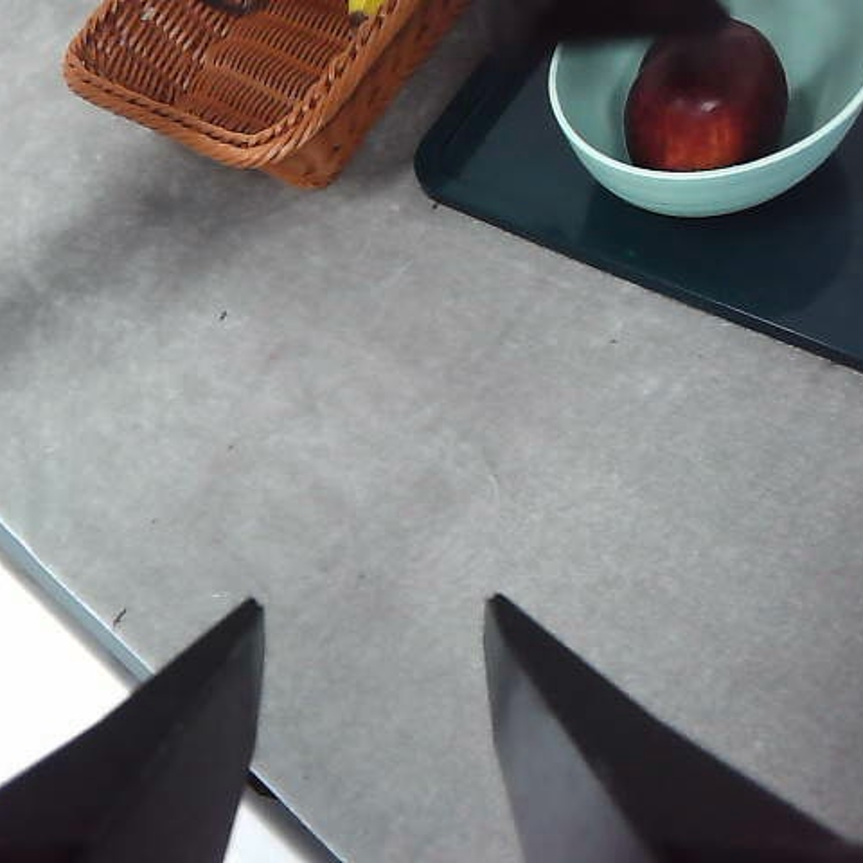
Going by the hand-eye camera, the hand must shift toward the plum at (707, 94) up.
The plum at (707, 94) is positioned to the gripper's right.
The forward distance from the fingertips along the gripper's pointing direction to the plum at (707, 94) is 21.9 centimeters.
